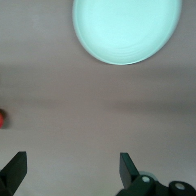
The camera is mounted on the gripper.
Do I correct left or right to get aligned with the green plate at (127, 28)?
right
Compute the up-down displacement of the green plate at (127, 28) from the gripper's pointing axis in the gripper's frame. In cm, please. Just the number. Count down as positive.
-20.1
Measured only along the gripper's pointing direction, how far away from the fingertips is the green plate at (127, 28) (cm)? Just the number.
23.6
